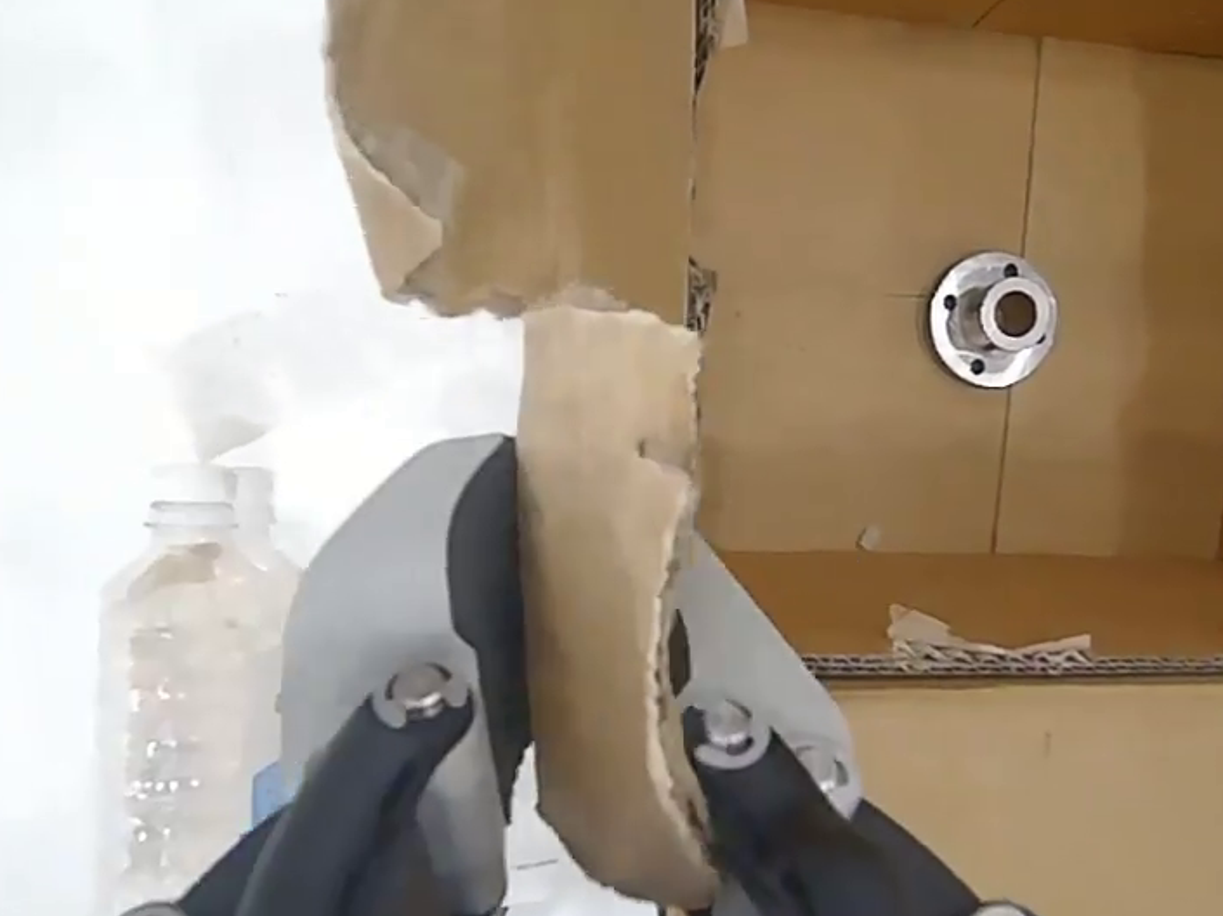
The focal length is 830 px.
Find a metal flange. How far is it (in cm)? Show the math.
Position in the image: (987, 313)
Opposite edges: (993, 252), (993, 389)
Span in the image = 389 - 252 = 137 px
Physical span ~ 5.6 cm
Depth = focal length * physical span / span in the image = 830 * 5.6 / 137 = 33.9 cm
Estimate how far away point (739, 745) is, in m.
0.088
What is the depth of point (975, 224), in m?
0.348
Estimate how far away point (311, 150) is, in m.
0.302
